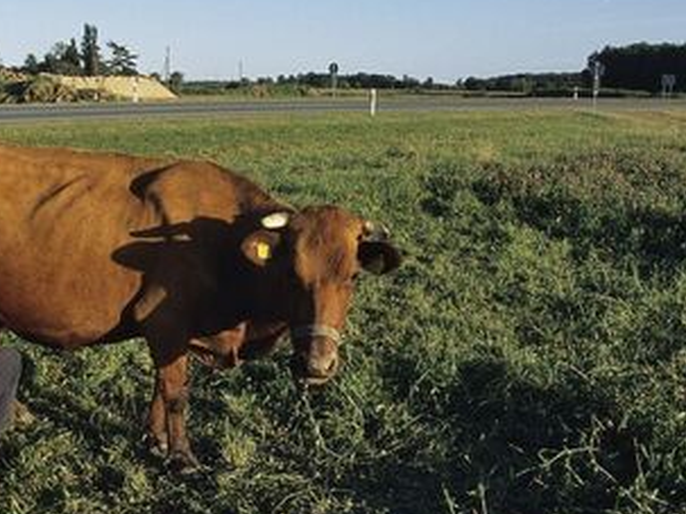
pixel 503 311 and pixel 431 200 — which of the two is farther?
pixel 431 200

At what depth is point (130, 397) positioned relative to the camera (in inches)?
252

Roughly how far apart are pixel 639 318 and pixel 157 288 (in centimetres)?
403

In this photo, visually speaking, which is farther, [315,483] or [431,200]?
[431,200]

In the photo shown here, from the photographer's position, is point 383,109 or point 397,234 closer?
point 397,234

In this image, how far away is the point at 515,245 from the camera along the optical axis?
10382 millimetres

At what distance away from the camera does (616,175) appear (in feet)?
44.3

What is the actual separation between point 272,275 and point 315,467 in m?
1.05

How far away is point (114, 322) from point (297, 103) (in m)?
38.1

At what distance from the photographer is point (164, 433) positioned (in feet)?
18.5

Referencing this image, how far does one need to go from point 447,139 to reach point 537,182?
9.67m

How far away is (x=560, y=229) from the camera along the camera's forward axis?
11.2 meters

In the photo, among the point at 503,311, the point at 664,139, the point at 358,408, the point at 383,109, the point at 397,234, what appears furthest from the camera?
the point at 383,109

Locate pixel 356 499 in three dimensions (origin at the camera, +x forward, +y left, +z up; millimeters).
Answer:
(5062, -63, -1206)

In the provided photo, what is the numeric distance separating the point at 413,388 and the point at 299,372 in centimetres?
149

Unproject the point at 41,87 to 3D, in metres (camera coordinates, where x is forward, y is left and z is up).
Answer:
(46.76, 14.33, 8.10)

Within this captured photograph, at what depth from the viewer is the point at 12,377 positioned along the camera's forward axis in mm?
5296

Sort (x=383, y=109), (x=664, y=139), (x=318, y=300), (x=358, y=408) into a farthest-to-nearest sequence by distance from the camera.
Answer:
(x=383, y=109)
(x=664, y=139)
(x=358, y=408)
(x=318, y=300)

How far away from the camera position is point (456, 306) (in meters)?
8.47

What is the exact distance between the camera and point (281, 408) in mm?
6211

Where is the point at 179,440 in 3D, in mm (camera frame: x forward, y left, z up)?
(5479, 894, -1007)

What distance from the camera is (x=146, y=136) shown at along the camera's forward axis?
22.1m

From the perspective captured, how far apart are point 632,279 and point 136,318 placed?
4997mm
